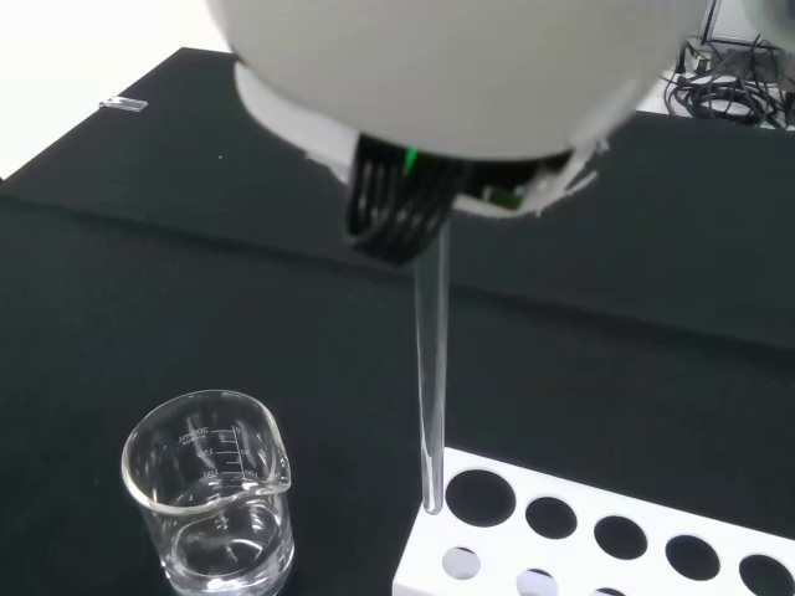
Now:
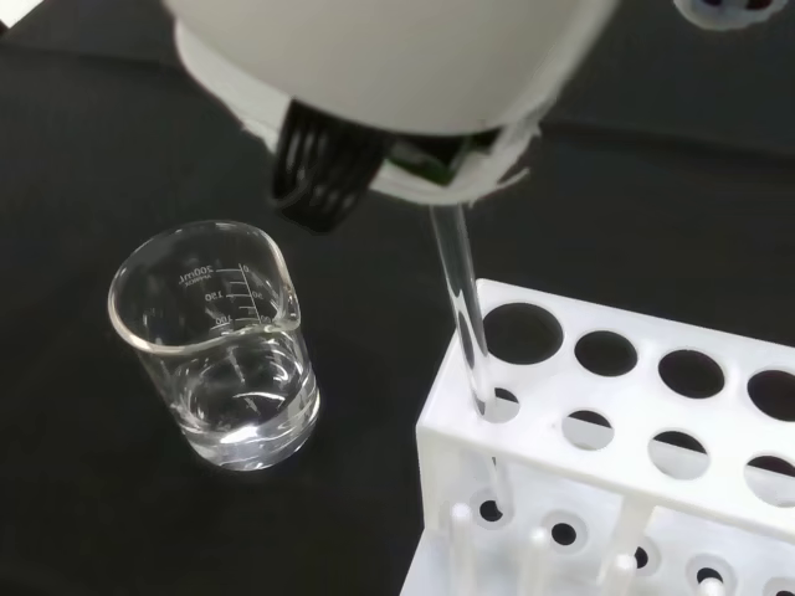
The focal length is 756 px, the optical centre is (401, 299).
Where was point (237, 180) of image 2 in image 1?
[219, 335]
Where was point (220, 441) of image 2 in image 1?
[202, 588]
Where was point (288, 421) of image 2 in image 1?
[266, 571]
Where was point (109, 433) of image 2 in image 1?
[94, 579]
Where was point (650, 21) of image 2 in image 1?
[581, 208]
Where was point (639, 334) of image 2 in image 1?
[577, 501]
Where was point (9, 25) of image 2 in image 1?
[5, 177]
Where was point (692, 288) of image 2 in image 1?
[621, 451]
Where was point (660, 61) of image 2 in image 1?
[590, 244]
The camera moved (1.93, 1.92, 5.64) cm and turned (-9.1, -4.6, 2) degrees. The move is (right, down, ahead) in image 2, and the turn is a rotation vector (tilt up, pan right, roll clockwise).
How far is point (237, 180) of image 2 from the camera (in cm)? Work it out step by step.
Match in image 1: (219, 335)
Lens distortion: small
With the camera's turn undone = (219, 335) rotated by (9.1, 4.6, -2) degrees = (281, 220)
Disparity in x = 281 - 237 = 44 px
Pixels from centre = 281 - 401 = -120 px
Depth = (focal length * move right - pixels from centre * move ahead) / disparity = (756 * 1.93 - (-120) * 5.64) / 44 = (1459.08 - (-676.8)) / 44 = 2135.88 / 44 = 48.5 cm
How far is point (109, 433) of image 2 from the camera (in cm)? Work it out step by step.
Match in image 1: (94, 579)
Lens distortion: small
With the camera's turn undone = (94, 579) rotated by (9.1, 4.6, -2) degrees = (182, 452)
Disparity in x = 182 - 109 = 73 px
Pixels from centre = 182 - 401 = -219 px
Depth = (focal length * move right - pixels from centre * move ahead) / disparity = (756 * 1.93 - (-219) * 5.64) / 73 = (1459.08 - (-1235.16)) / 73 = 2694.24 / 73 = 36.9 cm
